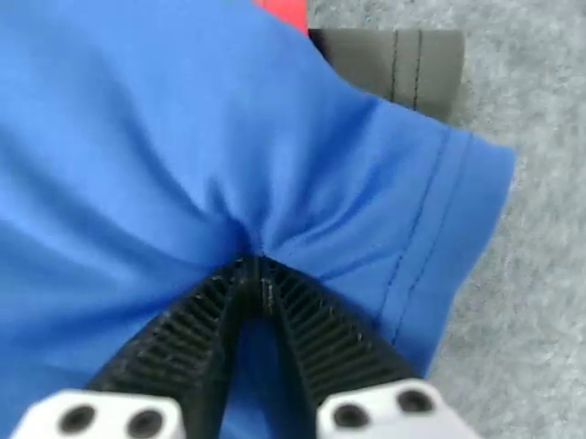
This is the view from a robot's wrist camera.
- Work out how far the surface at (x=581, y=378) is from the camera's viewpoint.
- Estimated at 0.175 meters.
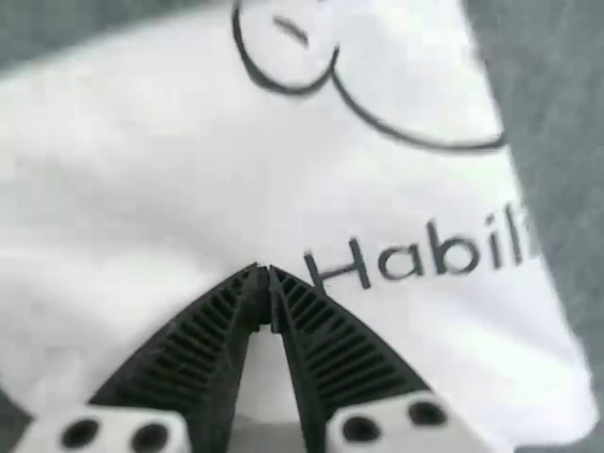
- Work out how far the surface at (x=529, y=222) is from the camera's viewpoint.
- Estimated at 0.162 meters.
